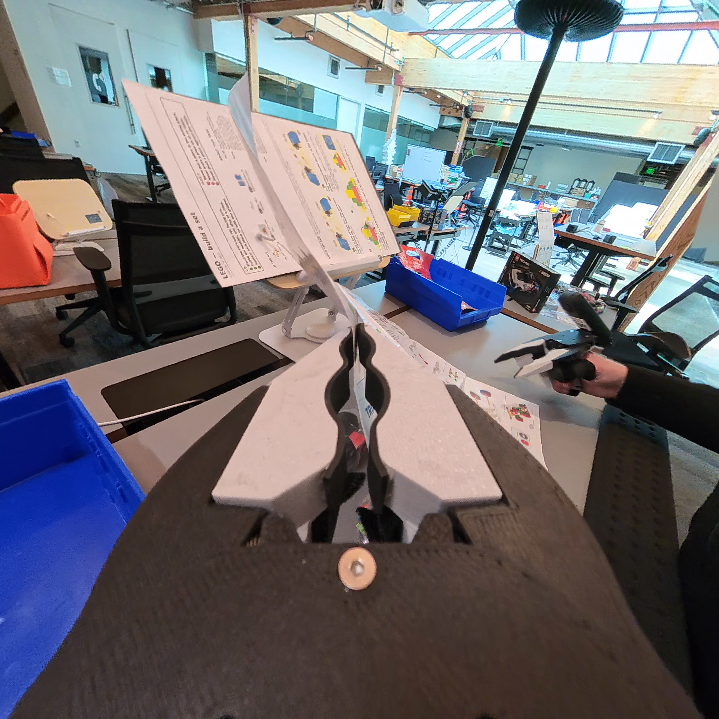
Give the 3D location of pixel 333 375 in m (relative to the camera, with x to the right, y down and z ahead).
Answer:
(-0.009, 0.005, 0.099)

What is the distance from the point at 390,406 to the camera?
0.287 feet

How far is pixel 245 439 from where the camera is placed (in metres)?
0.077

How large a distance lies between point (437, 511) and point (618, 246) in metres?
3.269

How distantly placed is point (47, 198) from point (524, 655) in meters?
2.105

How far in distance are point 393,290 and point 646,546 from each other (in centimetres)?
73.5

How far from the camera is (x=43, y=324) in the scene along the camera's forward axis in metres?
2.057

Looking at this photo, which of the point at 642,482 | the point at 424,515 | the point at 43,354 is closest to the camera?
the point at 424,515

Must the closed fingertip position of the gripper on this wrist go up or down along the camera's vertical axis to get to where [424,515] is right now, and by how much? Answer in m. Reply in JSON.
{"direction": "down", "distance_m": 0.049}

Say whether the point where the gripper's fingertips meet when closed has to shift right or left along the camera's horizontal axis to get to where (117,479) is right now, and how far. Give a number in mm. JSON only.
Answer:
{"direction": "left", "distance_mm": 219}

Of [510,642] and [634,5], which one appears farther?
[634,5]

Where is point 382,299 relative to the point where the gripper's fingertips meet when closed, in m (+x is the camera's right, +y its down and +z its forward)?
(0.067, -0.161, 0.736)

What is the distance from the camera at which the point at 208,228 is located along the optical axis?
40.9 centimetres

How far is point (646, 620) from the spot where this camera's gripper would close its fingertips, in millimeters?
421

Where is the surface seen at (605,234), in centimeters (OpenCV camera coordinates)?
(208.9, -105.6, 255.9)

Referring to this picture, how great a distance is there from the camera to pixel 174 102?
0.415 metres

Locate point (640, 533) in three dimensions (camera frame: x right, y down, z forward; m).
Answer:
(0.352, 0.217, 0.377)

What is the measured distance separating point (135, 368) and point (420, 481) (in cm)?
57.1

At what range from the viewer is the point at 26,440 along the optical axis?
313 mm

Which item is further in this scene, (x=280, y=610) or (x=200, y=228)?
(x=200, y=228)

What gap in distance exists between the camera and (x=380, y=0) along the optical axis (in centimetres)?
332.6

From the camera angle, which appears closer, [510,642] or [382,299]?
[510,642]

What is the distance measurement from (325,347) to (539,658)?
0.093 m

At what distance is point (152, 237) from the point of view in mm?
1149

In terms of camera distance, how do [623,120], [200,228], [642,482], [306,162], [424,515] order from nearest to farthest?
[424,515]
[200,228]
[642,482]
[306,162]
[623,120]

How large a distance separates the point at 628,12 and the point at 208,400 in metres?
7.409

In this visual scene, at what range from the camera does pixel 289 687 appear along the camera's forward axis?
0.038m
